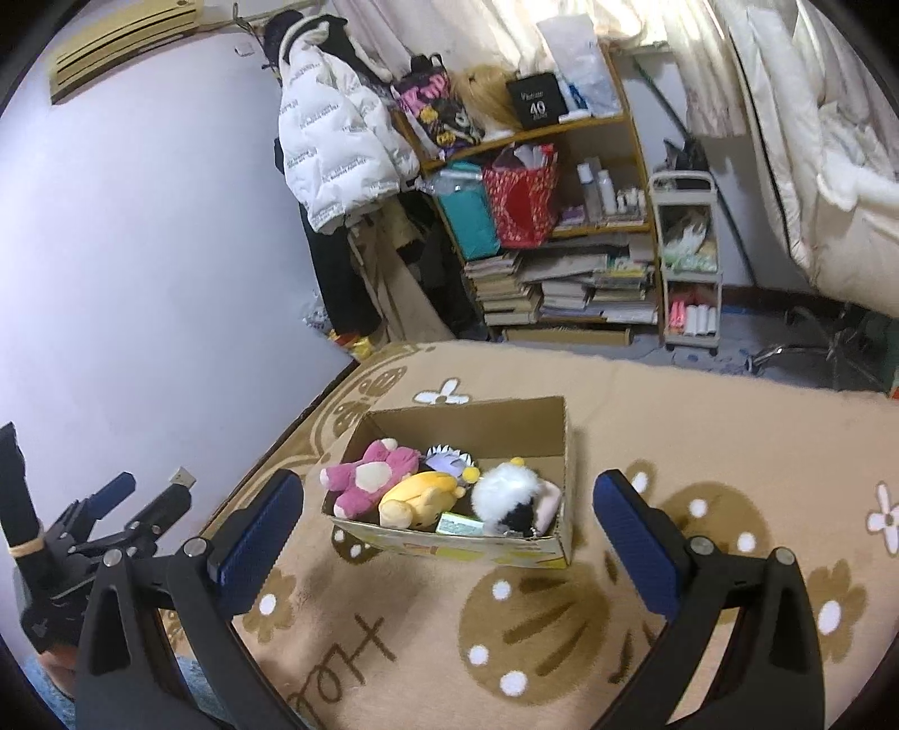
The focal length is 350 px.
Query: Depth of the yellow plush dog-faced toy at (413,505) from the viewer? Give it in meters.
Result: 0.281 m
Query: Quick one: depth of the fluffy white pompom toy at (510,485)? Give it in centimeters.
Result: 28.3 cm
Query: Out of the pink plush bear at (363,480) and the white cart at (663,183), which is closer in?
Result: the pink plush bear
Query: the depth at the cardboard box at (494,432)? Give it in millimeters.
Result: 381 mm
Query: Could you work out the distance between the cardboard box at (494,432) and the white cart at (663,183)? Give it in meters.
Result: 0.825 m
